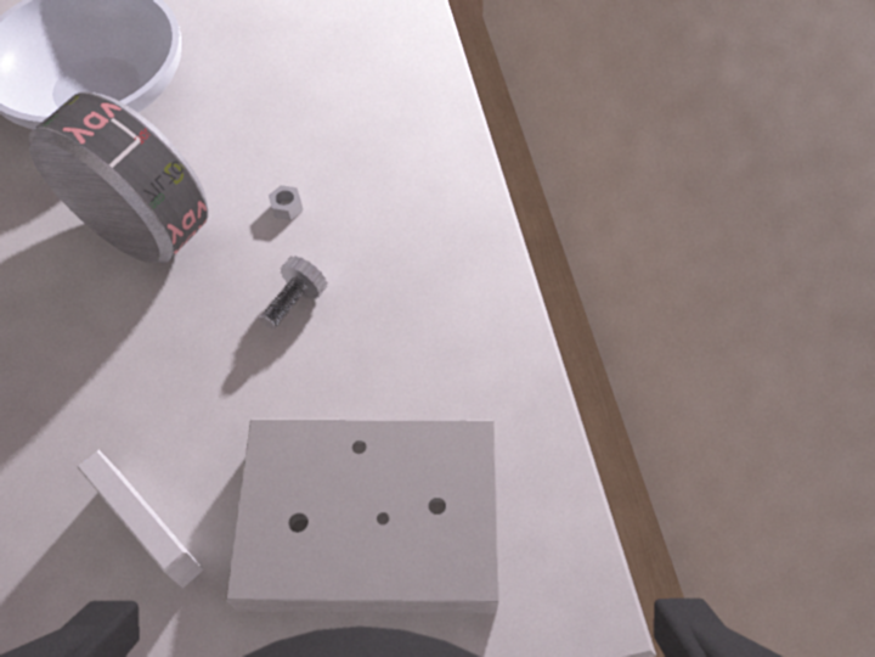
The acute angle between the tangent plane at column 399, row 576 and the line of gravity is 90 degrees.
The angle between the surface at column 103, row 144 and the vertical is 71 degrees.
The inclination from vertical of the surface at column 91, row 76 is 90 degrees.
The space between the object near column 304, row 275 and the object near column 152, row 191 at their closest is 4.5 centimetres.
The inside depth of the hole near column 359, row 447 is 0.3 centimetres.
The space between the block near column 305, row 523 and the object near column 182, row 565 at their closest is 1.6 centimetres.
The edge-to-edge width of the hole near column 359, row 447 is 0.6 centimetres.
